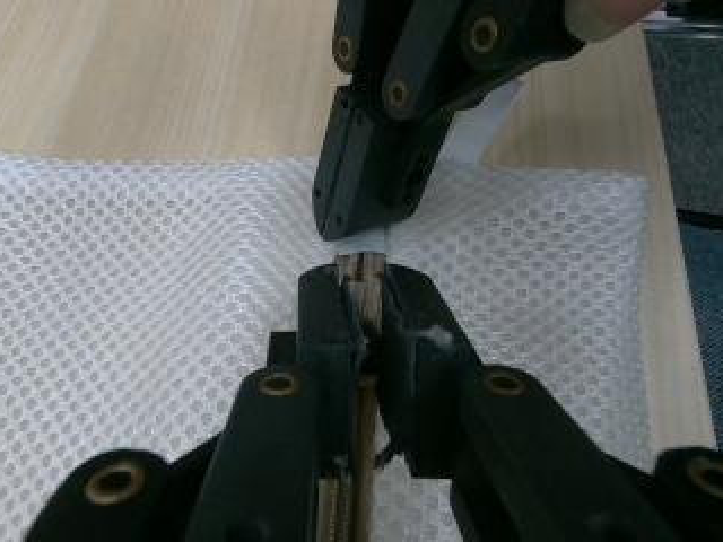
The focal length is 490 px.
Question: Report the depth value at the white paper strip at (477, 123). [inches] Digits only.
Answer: 6

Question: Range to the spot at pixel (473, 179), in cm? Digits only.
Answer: 14

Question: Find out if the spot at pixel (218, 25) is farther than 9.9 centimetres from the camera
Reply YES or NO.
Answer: YES

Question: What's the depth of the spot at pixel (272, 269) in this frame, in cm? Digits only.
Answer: 13

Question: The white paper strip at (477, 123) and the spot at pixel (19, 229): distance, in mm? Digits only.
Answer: 137

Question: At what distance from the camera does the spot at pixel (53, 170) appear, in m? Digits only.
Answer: 0.14

